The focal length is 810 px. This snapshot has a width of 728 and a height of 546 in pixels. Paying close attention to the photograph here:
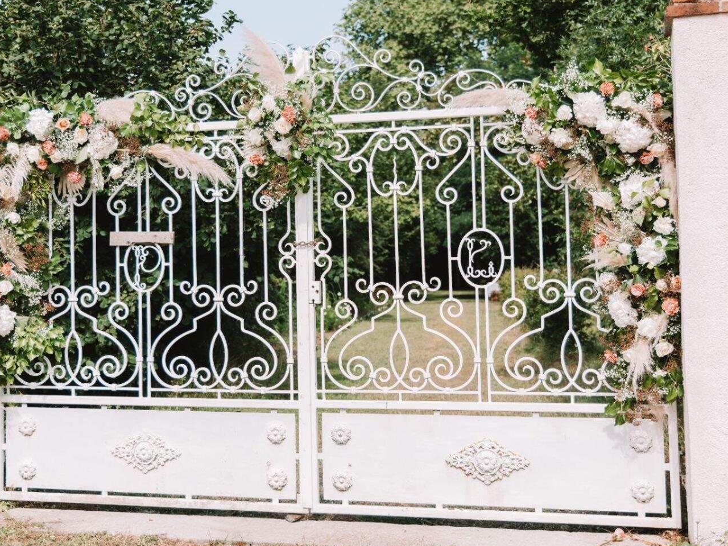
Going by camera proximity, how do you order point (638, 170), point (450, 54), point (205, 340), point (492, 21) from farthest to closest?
point (450, 54) → point (492, 21) → point (205, 340) → point (638, 170)

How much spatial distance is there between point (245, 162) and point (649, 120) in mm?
2208

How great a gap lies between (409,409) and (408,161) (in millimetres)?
11373

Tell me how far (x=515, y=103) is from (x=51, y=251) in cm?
289

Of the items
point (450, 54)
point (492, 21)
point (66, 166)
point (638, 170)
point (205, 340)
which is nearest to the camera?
point (638, 170)

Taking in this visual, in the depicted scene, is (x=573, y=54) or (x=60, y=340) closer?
(x=60, y=340)

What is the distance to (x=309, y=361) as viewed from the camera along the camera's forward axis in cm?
455

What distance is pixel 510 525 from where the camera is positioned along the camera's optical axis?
4.57 metres

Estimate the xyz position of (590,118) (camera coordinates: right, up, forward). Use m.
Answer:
(1.14, 0.78, 4.08)

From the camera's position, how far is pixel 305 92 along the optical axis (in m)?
4.51

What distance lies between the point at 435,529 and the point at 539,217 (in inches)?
69.8

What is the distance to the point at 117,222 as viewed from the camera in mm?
4846

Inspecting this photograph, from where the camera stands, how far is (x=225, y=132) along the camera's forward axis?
18.4 feet

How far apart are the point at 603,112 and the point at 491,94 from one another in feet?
2.11

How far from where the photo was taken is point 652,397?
4.07 m

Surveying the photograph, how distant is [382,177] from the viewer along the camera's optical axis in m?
14.9

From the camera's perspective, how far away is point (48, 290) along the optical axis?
16.3 ft

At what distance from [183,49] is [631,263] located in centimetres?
472

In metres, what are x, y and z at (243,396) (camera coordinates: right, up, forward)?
(-1.19, -1.21, 8.00)

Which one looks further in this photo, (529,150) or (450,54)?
(450,54)

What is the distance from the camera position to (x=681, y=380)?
4.02 m

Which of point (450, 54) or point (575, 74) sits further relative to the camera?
point (450, 54)

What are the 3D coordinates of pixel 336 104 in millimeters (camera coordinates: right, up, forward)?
(-272, 1695, 8173)
